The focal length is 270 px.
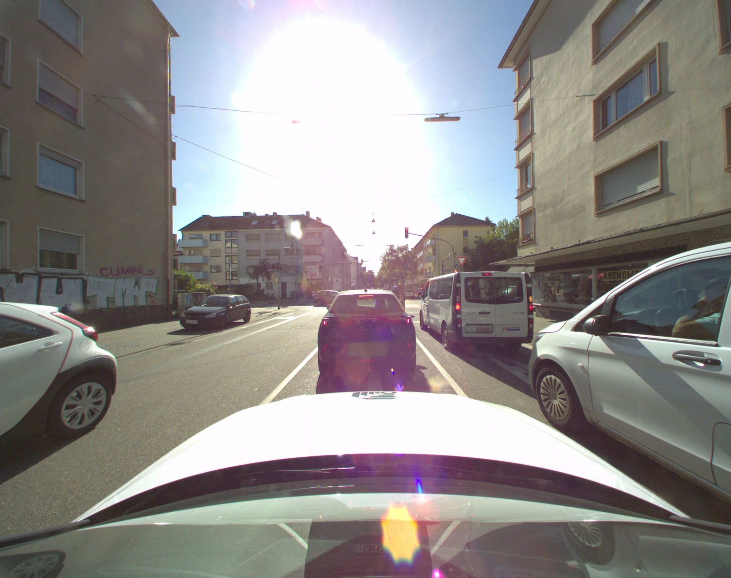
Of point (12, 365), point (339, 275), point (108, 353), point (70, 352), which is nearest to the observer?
point (12, 365)

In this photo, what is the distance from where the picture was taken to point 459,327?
20.6 feet

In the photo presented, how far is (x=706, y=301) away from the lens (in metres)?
1.73

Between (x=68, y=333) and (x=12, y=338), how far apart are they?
41cm

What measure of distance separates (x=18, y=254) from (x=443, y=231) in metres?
45.7

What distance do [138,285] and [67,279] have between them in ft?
9.66

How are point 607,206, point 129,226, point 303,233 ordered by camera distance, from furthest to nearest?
point 303,233 → point 129,226 → point 607,206

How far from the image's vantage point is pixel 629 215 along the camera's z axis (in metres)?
8.77

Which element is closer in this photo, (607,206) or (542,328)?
(542,328)

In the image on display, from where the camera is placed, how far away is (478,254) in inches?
1664

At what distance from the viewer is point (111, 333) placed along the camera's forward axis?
3514 millimetres

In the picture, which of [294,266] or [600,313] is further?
[294,266]

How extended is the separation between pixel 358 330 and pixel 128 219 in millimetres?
13583

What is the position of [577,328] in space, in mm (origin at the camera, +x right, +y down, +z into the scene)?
(1962, 390, 2594)

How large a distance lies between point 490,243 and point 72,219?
40.8m

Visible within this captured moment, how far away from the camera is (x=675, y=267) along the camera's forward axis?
2026 mm

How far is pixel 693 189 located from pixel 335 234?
48.3 metres

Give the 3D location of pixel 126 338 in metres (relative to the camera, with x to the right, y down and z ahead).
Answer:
(-3.28, 0.68, 3.68)

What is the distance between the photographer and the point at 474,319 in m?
6.25

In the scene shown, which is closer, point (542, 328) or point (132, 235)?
point (542, 328)

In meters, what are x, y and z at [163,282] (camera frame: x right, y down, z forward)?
(-10.75, -0.23, 14.16)

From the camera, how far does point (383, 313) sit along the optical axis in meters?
4.70

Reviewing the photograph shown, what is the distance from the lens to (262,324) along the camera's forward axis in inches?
516
